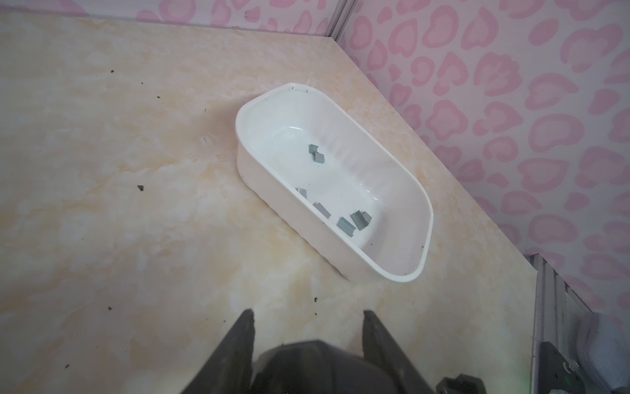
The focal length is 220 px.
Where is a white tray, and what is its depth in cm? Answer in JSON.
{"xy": [294, 117], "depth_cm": 31.9}
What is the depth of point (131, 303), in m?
0.170
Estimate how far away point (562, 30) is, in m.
0.379
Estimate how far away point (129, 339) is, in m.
0.160
